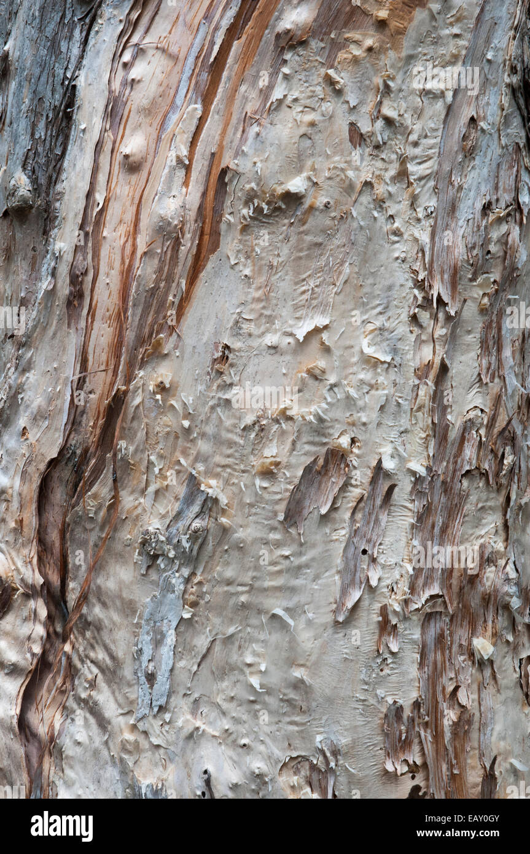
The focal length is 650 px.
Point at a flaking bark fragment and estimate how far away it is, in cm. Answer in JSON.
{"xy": [363, 543], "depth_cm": 46.3}
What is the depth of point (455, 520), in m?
0.47
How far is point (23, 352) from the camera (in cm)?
50.3
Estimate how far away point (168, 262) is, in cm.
47.0
